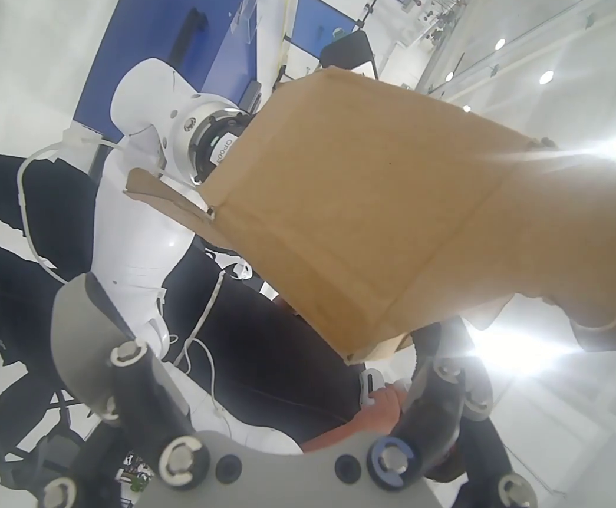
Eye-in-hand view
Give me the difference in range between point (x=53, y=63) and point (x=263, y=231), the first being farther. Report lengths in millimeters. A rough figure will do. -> 258 millimetres
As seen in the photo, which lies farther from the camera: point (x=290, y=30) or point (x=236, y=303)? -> point (x=290, y=30)
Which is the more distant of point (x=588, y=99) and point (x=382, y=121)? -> point (x=588, y=99)
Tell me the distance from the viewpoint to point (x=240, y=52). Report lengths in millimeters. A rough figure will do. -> 712 millimetres
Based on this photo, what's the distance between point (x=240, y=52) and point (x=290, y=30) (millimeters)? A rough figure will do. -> 5039 millimetres
